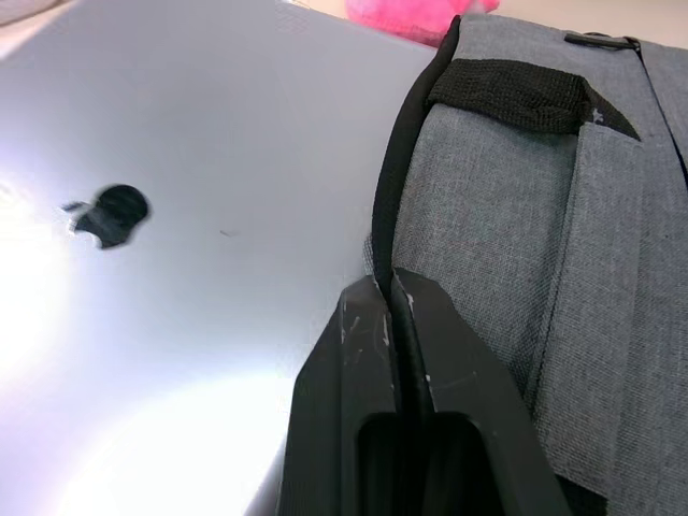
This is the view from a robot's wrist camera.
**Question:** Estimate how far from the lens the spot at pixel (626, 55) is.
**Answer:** 7.1 inches.

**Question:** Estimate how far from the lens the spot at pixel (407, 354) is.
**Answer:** 2.7 inches.

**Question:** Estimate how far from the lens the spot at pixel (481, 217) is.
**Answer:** 4.3 inches.

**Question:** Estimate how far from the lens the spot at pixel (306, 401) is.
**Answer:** 2.4 inches.

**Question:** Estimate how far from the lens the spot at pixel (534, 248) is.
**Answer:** 4.0 inches.

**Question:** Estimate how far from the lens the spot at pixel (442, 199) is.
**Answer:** 4.4 inches.

